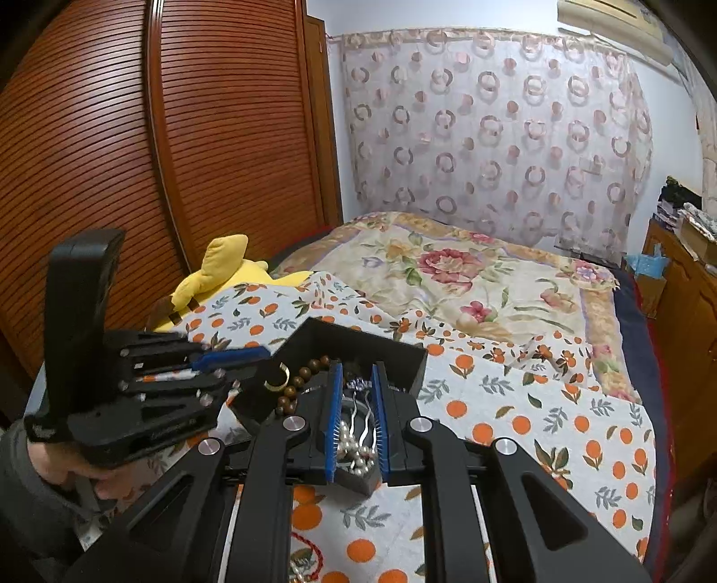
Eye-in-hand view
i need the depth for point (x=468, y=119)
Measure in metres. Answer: 1.44
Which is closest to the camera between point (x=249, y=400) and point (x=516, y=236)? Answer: point (x=249, y=400)
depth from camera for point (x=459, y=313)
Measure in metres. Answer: 0.78
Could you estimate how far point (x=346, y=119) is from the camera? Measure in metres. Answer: 1.87
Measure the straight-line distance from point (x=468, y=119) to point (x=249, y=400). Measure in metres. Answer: 1.99
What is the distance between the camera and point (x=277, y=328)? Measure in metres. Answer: 0.36
